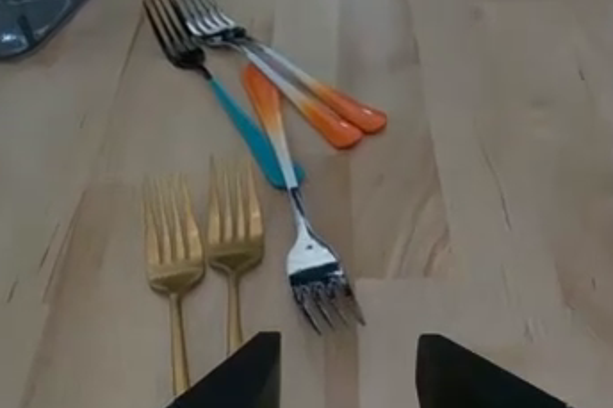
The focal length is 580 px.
Tearing strips off a print of this image starting at its bottom, which of the blue-handled fork at x=180, y=47 or the thin gold handle at x=180, y=366 is torn away first?
=> The thin gold handle.
If the wrist camera were rolled a full turn about its viewing axis before the shot, which side of the thin gold handle at x=180, y=366 would the silver fork at x=323, y=296 appear on, left or right?
=> Right.
The arm sets a ruler down so it separates the silver fork at x=323, y=296 from the blue-handled fork at x=180, y=47. Which side of the ruler is the silver fork at x=323, y=296 on in the image, left or right?
=> Right.
Does reaching the blue-handled fork at x=180, y=47 with the camera take a longer move than reaching the thin gold handle at x=180, y=366?
=> Yes.
